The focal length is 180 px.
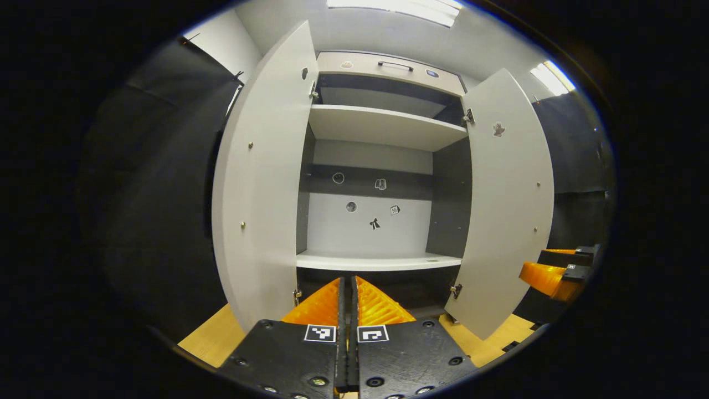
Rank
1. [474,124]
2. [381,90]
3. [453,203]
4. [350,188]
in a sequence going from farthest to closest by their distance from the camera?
[350,188], [453,203], [381,90], [474,124]

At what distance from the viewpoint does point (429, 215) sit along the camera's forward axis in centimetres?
63.5

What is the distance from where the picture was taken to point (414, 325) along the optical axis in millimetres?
65

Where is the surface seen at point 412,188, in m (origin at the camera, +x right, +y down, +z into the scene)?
(0.216, -0.054, 0.624)

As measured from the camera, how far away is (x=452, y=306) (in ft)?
1.316

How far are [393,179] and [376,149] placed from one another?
0.137m

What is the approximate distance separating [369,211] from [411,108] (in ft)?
1.467

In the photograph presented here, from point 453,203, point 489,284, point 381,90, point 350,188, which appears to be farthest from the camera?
point 350,188

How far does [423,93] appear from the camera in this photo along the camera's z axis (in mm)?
415

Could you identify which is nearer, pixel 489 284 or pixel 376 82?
pixel 489 284

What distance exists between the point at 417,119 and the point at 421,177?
0.286m

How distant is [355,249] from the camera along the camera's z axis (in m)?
0.629

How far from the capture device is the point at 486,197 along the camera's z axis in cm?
35.0

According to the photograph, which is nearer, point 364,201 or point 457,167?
point 457,167

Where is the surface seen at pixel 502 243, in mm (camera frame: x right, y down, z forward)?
(344, 109, 290)

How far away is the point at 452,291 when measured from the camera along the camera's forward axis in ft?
1.366

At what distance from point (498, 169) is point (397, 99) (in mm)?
387

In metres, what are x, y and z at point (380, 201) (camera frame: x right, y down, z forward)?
(0.097, 0.001, 0.623)

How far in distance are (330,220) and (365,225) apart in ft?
0.419

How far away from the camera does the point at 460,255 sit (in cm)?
44.8

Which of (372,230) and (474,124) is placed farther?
(372,230)

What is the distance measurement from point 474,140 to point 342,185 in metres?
0.456

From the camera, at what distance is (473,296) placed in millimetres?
336
